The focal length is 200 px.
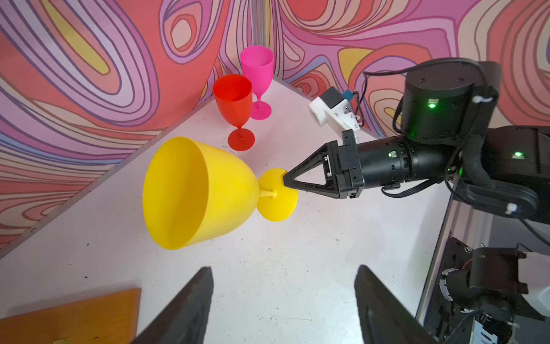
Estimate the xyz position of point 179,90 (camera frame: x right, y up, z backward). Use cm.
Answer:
(-27.3, 21.9, -57.4)

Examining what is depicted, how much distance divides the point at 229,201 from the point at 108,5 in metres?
0.467

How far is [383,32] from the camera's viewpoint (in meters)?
0.454

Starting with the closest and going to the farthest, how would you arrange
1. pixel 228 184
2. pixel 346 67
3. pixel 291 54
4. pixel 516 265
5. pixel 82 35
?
pixel 228 184 → pixel 516 265 → pixel 82 35 → pixel 346 67 → pixel 291 54

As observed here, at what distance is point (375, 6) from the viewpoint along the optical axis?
432 mm

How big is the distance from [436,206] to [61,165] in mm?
873

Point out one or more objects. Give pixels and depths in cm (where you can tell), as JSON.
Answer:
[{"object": "red glass", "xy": [234, 99]}, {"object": "yellow wine glass", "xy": [190, 192]}, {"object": "bench", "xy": [301, 269], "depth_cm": 41.7}]

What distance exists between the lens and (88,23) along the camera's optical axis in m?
0.368

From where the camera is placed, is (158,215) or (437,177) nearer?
(158,215)

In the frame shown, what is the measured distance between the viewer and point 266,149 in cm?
55.6

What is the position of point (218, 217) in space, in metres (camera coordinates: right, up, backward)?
(-0.043, -0.032, -0.156)

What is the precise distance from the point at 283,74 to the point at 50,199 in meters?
0.728

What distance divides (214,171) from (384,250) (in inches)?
17.12

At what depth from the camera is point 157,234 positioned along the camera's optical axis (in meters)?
0.172

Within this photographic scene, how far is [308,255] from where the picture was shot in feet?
1.411

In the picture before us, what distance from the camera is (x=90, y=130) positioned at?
0.458 meters

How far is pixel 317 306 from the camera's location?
0.388 meters

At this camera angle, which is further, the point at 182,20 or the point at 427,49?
the point at 182,20
